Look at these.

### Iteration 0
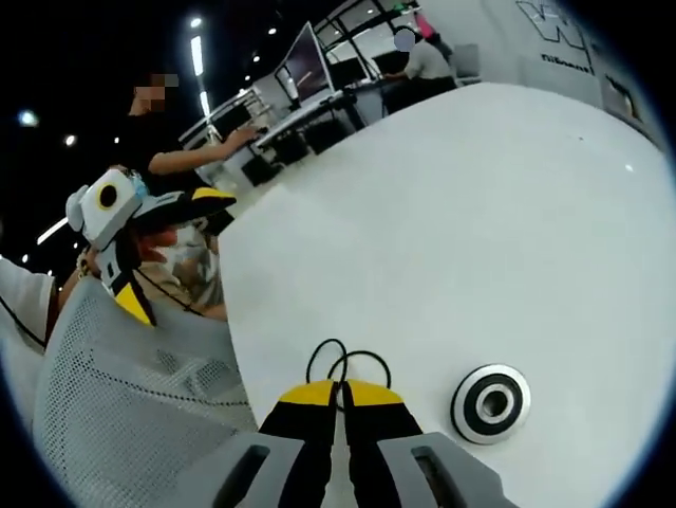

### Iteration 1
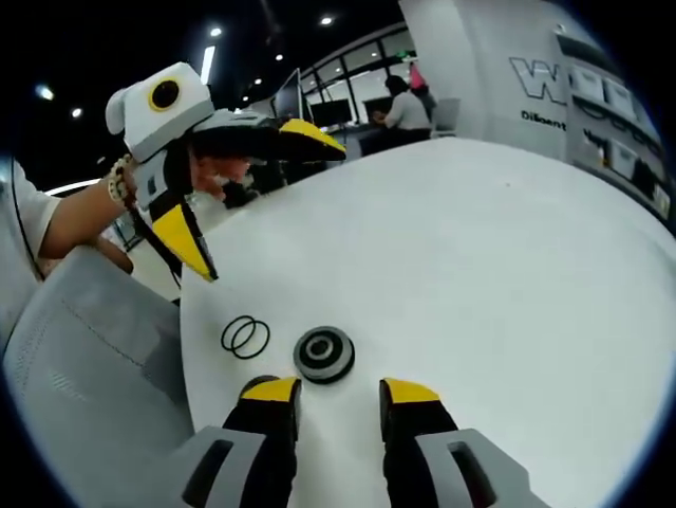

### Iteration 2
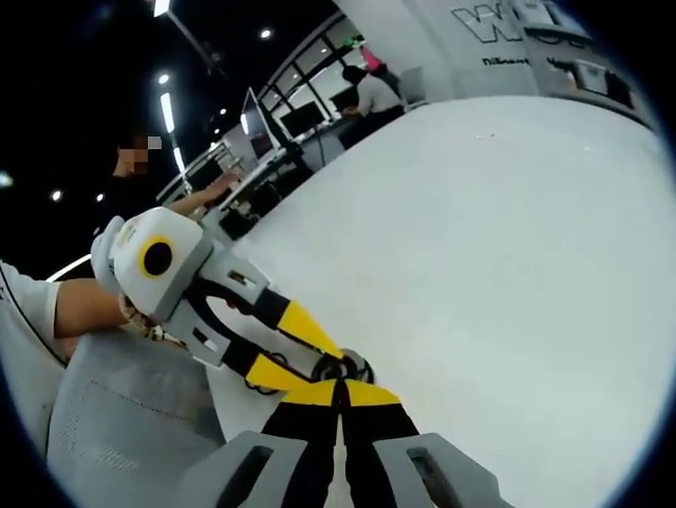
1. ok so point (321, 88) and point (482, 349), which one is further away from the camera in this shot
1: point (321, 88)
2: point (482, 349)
1
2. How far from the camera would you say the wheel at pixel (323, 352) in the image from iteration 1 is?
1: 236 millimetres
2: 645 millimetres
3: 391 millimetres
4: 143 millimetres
4
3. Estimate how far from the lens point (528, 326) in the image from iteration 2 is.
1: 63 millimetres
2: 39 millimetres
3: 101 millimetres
3
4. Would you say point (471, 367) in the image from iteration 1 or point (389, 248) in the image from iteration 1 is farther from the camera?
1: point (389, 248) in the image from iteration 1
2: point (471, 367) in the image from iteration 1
1
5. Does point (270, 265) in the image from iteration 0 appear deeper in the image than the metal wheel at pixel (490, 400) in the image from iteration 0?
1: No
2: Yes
2
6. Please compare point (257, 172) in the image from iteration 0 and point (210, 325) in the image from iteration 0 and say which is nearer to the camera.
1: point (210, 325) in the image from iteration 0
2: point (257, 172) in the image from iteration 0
1
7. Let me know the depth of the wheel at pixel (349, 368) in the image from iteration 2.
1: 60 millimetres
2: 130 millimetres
2
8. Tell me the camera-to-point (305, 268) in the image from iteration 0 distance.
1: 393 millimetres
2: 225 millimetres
2
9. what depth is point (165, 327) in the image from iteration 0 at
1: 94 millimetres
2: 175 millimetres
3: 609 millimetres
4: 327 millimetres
2
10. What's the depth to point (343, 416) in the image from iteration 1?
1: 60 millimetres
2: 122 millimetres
2
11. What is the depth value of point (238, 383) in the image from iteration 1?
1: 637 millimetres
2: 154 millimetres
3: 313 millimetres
2
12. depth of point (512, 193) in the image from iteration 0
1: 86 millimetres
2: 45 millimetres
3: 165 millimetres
3
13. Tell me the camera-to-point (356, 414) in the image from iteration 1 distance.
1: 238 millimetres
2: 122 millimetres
2
